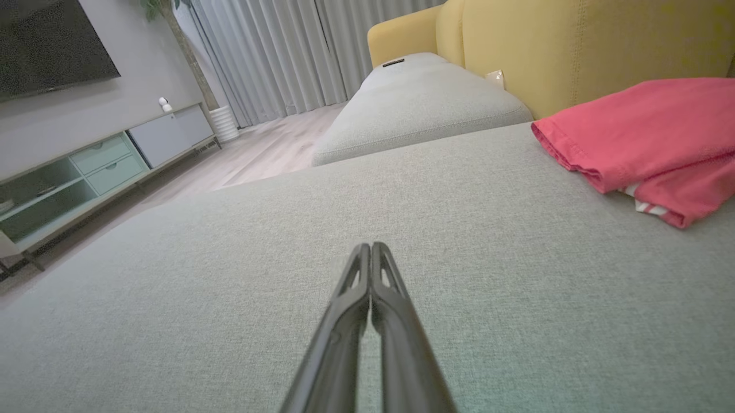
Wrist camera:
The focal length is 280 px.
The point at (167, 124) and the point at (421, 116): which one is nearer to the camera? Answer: Pretty sure it's the point at (421, 116).
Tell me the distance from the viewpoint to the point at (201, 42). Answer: I'd estimate 3486 millimetres.
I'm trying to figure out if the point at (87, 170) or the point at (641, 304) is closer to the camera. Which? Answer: The nearer one is the point at (641, 304).
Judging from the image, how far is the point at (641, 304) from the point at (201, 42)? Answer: Straight line: 4688 millimetres.
